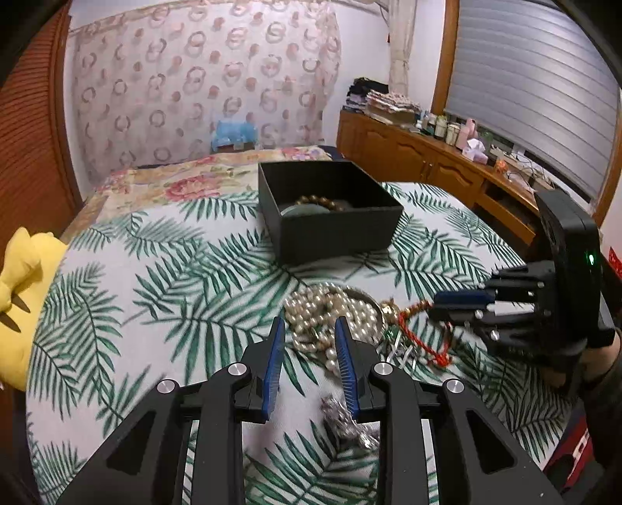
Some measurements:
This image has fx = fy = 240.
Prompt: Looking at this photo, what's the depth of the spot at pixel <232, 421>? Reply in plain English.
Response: The camera depth at the spot at pixel <232, 421> is 5.4 cm.

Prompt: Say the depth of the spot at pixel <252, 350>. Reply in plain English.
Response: The estimated depth of the spot at pixel <252, 350> from the camera is 9.2 cm.

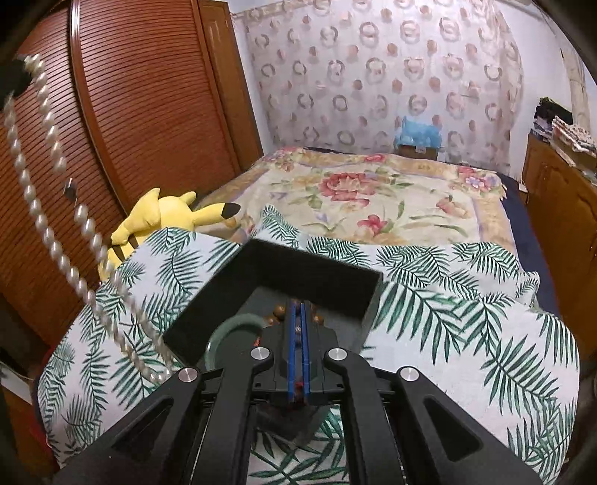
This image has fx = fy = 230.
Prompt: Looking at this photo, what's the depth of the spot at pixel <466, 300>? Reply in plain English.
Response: The camera depth at the spot at pixel <466, 300> is 17.6 cm.

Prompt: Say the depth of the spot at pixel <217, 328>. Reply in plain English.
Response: The estimated depth of the spot at pixel <217, 328> from the camera is 20.0 cm.

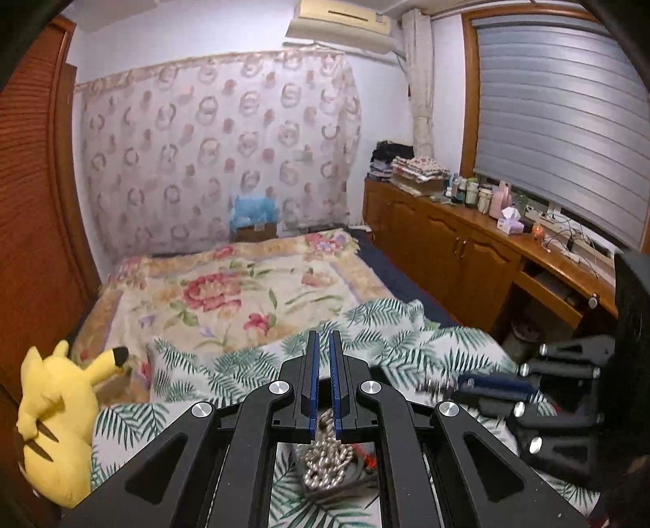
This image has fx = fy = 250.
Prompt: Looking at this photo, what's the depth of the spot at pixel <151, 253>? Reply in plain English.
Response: The camera depth at the spot at pixel <151, 253> is 171.8 cm.

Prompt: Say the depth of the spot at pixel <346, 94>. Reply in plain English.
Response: The estimated depth of the spot at pixel <346, 94> from the camera is 166.1 cm.

